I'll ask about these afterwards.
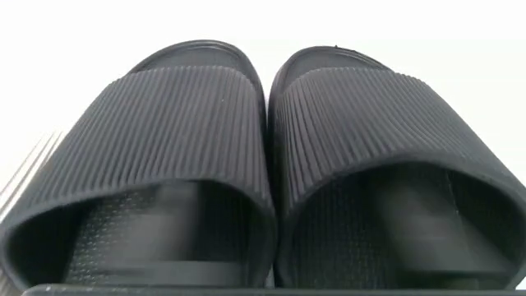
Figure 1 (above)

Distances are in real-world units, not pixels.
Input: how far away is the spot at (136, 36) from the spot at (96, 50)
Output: about 37 millimetres
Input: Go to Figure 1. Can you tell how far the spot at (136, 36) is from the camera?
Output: about 234 millimetres
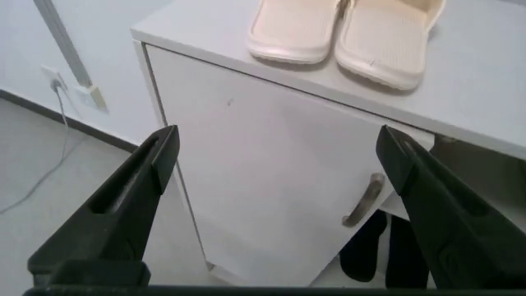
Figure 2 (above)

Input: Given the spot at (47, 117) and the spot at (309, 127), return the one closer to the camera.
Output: the spot at (309, 127)
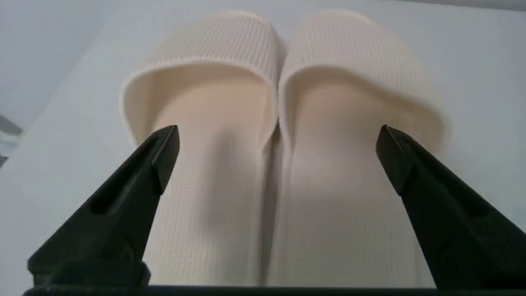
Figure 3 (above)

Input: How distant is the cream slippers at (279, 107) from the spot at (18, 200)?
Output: about 173 millimetres
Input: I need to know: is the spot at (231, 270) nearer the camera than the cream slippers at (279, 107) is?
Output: yes
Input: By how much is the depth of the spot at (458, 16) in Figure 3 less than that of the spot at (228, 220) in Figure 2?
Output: 209 millimetres
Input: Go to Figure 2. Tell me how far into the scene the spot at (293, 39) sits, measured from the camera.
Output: about 219 millimetres
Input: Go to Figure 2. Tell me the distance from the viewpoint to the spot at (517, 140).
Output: about 197 millimetres
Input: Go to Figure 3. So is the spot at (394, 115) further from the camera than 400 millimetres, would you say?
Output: no
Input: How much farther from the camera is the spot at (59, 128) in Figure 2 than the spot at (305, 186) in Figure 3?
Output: 1034 millimetres
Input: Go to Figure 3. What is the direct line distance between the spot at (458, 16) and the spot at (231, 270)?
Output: about 321 millimetres
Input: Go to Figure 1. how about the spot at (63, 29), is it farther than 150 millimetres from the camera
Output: yes
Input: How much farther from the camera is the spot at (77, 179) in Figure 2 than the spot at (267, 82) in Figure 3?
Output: 902 millimetres
